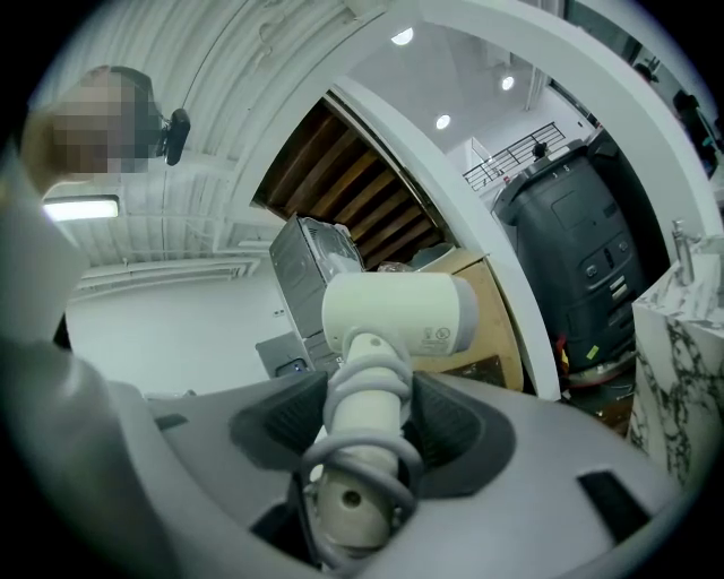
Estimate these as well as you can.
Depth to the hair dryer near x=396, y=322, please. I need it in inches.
around 4.8 inches
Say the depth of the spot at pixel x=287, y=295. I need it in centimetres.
around 125.4 centimetres
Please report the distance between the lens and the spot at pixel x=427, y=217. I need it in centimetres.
around 206.2 centimetres
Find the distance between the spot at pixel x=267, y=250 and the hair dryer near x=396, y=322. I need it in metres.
around 2.772 metres
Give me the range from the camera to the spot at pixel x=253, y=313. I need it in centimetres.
around 233.6 centimetres
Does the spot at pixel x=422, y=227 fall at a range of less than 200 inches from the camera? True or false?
true
